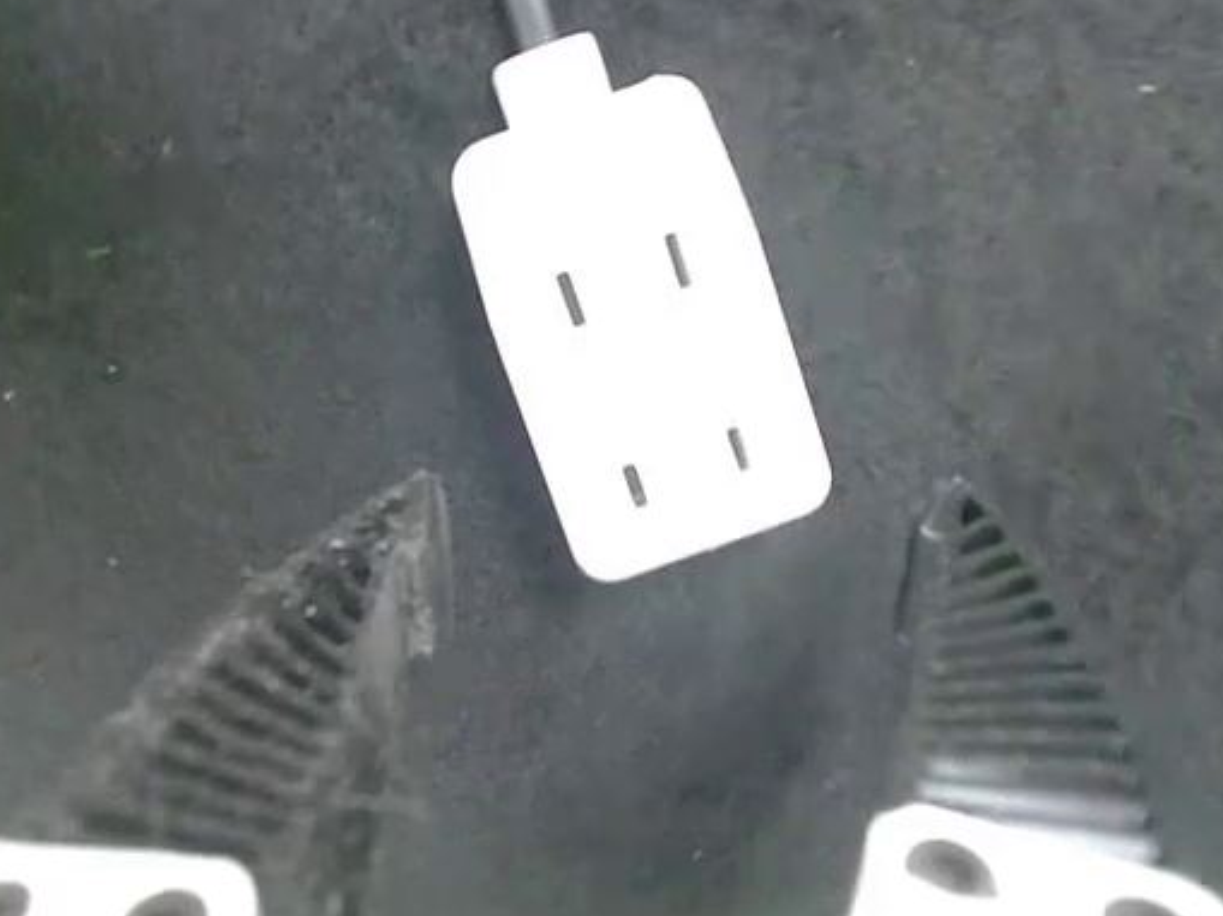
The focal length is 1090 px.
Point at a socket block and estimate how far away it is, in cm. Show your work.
Position in the image: (633, 323)
Endpoints: (543, 48), (717, 547)
Size in pixels = √((717 − 543)² + (547 − 48)²) = 528 px
True size ≈ 5.9 cm
Distance = focal length × true size ÷ size in pixels = 1090 × 5.9 ÷ 528 = 12.2 cm
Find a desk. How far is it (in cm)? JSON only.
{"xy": [70, 97], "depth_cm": 12.6}
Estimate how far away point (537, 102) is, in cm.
12.1
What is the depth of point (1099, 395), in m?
0.136
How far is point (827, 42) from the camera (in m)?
0.127
